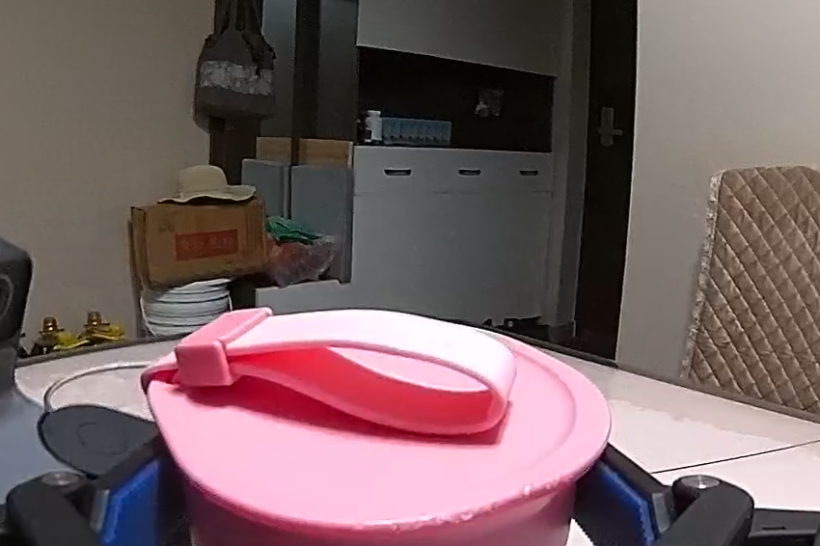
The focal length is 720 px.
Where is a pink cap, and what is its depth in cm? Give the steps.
Location: (385, 475)
Endpoints: (179, 468), (578, 481)
Apparent size = √((578 - 179)² + (481 - 468)²) = 399 px
Physical size ≈ 6.3 cm
Depth = focal length · physical size / apparent size = 720 · 6.3 / 399 = 11.4 cm
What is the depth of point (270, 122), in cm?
257.4
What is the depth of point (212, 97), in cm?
235.1
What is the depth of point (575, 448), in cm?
11.4
